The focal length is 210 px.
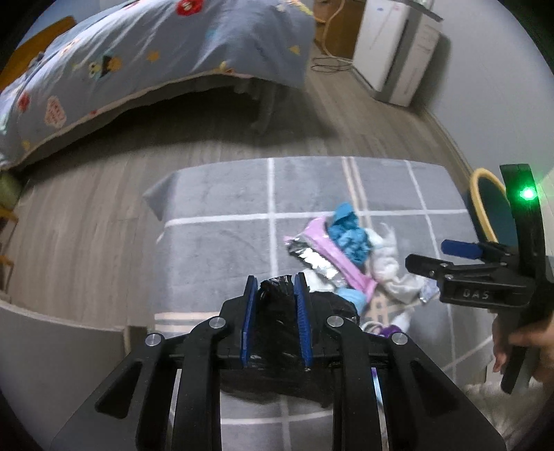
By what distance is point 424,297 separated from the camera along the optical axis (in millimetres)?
228

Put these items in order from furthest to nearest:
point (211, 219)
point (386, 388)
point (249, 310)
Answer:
point (211, 219), point (249, 310), point (386, 388)

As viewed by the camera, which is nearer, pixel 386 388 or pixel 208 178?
pixel 386 388

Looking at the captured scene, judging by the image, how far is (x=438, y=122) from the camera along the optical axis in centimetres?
72.0

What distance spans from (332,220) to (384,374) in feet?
0.73

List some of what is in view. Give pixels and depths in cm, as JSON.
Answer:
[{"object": "crumpled black bag", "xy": [277, 302], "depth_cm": 11.4}]

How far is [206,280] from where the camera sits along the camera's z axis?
22.7 cm

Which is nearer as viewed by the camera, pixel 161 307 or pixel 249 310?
pixel 249 310

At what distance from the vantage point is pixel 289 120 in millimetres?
701

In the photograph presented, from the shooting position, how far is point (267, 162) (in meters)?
0.30

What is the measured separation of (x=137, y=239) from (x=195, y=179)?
335mm

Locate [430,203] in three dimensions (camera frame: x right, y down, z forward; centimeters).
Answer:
(25.8, -4.3, 29.2)

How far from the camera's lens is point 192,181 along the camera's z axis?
0.28 m

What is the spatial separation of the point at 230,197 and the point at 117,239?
440 mm

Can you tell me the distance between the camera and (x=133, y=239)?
0.48 metres

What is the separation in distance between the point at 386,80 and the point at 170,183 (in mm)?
1034

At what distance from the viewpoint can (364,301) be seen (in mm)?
191

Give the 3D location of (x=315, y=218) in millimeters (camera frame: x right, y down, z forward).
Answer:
(49, -14, 269)
